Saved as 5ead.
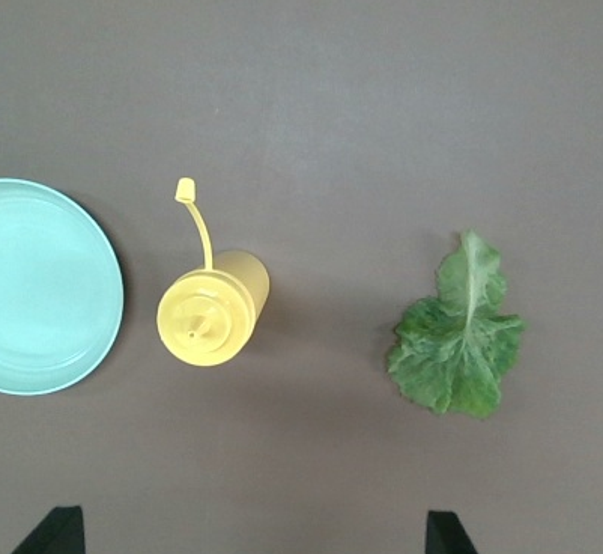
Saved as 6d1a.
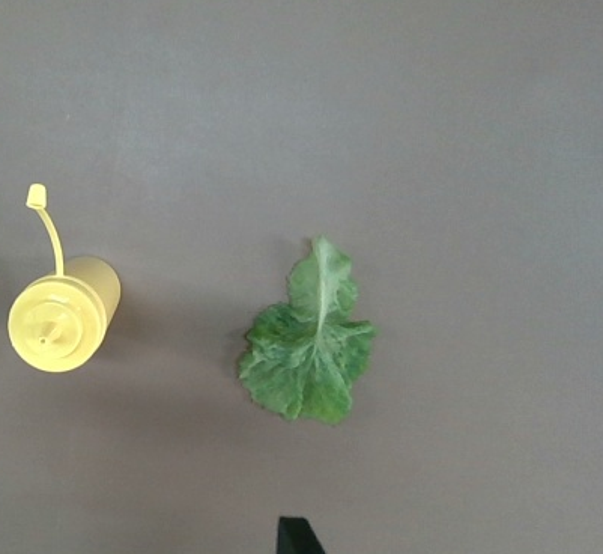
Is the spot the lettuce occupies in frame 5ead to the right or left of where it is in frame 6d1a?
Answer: right
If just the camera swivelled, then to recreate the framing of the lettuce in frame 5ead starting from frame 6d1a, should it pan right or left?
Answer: left
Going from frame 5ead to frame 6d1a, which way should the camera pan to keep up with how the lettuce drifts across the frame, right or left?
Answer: left
